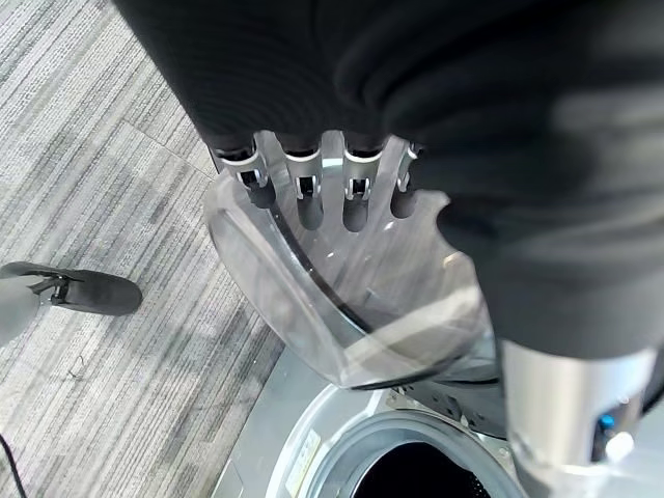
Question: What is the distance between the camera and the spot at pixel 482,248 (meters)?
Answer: The spot at pixel 482,248 sits about 0.061 m away.

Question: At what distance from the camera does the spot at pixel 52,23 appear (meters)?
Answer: Close to 0.473 m.

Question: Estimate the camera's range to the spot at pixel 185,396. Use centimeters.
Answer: It's about 61.1 cm away.

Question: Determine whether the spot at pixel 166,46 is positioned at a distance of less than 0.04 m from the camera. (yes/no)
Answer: no

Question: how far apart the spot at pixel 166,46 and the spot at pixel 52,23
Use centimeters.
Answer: Close to 65.1 cm.

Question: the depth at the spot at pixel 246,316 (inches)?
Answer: The spot at pixel 246,316 sits about 25.8 in away.

